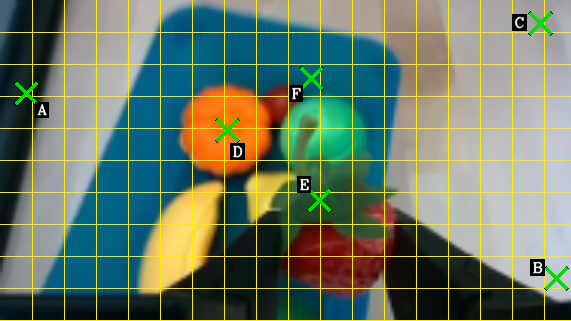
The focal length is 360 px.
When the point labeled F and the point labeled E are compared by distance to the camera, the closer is the point labeled E.
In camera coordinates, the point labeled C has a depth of 27.5 cm.
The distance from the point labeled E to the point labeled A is 23.3 cm.
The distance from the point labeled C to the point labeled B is 19.6 cm.
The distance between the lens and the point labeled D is 19.7 cm.
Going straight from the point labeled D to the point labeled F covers 5.7 cm.
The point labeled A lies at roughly 23.4 cm from the camera.
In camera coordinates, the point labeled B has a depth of 20.3 cm.
